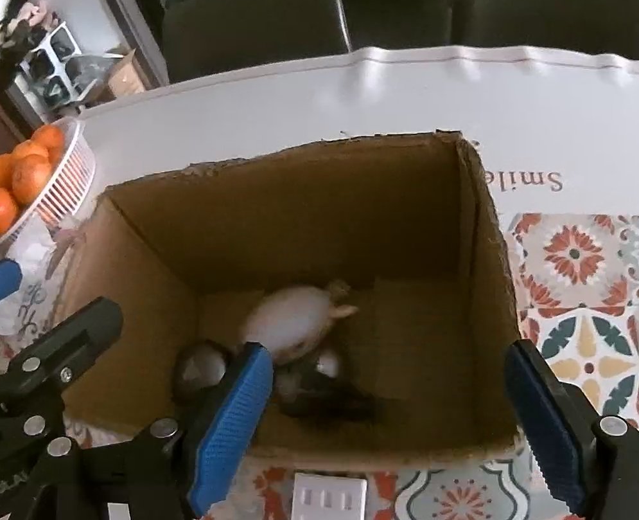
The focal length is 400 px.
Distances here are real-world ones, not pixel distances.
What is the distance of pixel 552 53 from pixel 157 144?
575mm

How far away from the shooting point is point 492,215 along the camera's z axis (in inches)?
5.79

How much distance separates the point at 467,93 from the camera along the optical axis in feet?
1.352

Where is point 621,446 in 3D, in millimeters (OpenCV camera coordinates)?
(59, 40, 56)

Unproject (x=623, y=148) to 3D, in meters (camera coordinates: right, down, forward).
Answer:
(0.314, -0.116, 0.312)

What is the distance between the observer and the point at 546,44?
533 millimetres

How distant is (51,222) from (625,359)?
0.668 meters

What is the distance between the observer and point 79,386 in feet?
0.648

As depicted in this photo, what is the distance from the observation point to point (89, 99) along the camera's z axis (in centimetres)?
144.7

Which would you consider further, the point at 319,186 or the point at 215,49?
the point at 215,49

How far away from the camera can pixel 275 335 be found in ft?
0.851

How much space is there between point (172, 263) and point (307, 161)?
0.520 feet

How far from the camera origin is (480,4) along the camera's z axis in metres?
0.542

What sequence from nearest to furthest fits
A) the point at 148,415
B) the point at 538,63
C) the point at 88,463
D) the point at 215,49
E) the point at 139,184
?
the point at 88,463 → the point at 139,184 → the point at 148,415 → the point at 538,63 → the point at 215,49

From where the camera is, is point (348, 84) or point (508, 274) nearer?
point (508, 274)

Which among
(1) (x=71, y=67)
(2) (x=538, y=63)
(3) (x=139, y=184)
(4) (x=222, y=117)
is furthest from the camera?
(1) (x=71, y=67)

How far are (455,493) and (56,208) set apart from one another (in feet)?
1.863

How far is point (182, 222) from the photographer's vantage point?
24.9 centimetres

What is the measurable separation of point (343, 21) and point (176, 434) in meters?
0.601

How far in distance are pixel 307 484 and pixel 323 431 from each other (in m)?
0.041

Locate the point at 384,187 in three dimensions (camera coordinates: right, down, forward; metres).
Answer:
(0.034, -0.038, 0.206)

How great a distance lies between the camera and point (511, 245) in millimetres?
299

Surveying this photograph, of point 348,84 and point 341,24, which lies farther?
point 341,24
